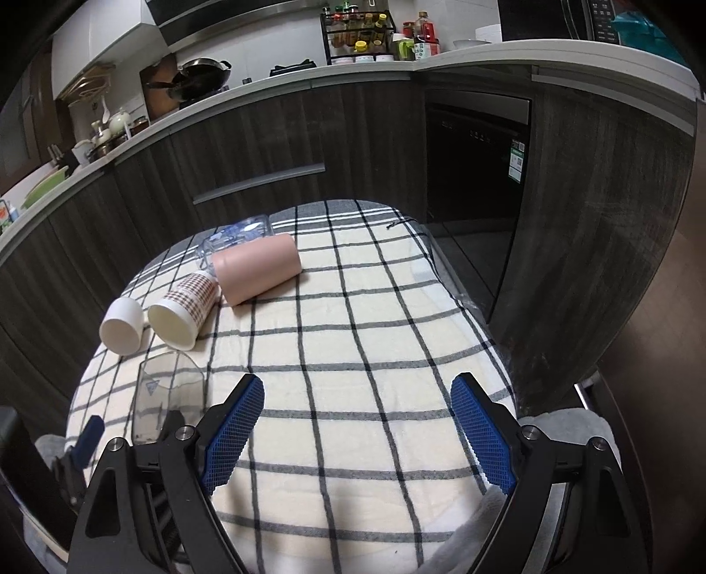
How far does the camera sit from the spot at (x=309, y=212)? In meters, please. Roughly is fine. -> 0.51
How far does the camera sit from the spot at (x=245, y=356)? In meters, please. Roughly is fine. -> 0.28
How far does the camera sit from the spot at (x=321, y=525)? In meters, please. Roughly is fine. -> 0.15
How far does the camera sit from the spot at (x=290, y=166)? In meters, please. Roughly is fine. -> 0.95
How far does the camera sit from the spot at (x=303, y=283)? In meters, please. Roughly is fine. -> 0.36
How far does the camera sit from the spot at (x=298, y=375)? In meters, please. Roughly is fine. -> 0.25
